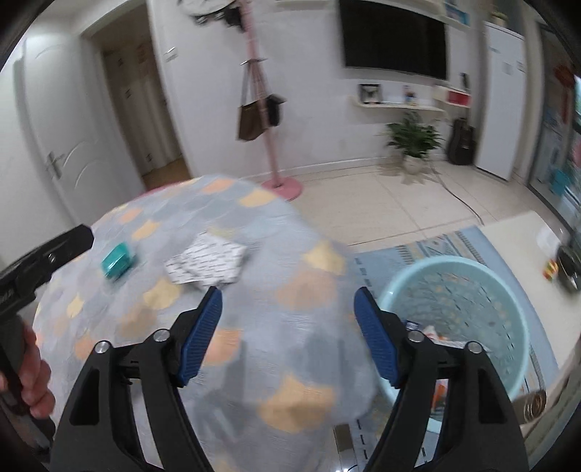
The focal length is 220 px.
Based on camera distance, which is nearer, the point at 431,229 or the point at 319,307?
the point at 319,307

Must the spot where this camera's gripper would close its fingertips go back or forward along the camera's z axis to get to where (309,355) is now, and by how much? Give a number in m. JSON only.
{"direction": "forward", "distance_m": 0.029}

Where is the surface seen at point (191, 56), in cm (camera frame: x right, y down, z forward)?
(-72.2, -131.0, 110.8)

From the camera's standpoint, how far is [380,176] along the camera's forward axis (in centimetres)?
173.7

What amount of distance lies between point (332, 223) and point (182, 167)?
2221 mm

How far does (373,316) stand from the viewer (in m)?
0.089

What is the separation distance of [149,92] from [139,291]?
3.262 meters

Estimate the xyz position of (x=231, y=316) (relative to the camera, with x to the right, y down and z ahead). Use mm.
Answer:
(-54, 74, 193)

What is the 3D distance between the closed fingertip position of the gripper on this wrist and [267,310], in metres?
0.073

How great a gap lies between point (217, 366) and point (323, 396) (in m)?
0.090

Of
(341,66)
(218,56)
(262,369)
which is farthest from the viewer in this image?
(341,66)

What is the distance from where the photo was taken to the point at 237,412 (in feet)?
0.419

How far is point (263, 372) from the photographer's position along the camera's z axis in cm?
15.2

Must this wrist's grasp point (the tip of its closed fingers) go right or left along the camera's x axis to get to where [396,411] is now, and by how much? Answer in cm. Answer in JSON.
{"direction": "right", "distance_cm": 2.8}

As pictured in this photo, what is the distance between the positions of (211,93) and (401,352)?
1.800m

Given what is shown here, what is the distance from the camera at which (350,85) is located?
1416 millimetres

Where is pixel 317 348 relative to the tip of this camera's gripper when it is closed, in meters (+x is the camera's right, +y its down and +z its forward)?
(0.021, 0.053, 0.032)

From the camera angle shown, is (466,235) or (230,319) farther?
(466,235)

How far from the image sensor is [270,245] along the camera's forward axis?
0.247 metres

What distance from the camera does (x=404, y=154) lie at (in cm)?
165.8

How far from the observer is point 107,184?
142.3 cm

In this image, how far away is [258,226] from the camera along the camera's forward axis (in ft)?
0.898

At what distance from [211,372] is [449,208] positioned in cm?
175.1

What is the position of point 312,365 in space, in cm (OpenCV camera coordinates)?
(1.7, 10.1, 15.2)

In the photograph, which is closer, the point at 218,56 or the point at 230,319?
the point at 230,319

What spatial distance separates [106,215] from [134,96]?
9.842ft

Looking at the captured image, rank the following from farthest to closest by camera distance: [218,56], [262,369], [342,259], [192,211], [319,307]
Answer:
[218,56], [192,211], [342,259], [319,307], [262,369]
